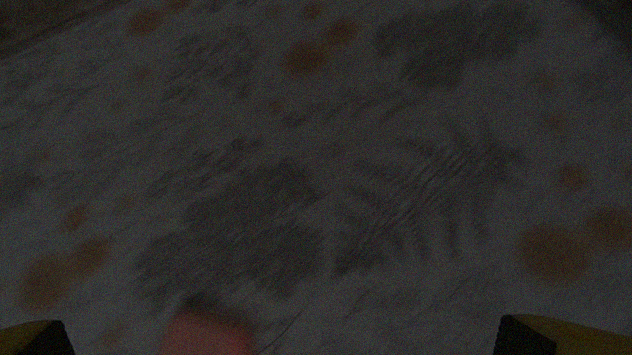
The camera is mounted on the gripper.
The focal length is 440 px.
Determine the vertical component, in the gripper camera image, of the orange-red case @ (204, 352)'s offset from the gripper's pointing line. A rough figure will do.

Offset is 0.14 m down.

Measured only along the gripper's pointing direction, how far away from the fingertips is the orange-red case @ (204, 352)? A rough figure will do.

0.13 m more.

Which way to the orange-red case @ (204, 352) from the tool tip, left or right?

For the orange-red case @ (204, 352), it's left.

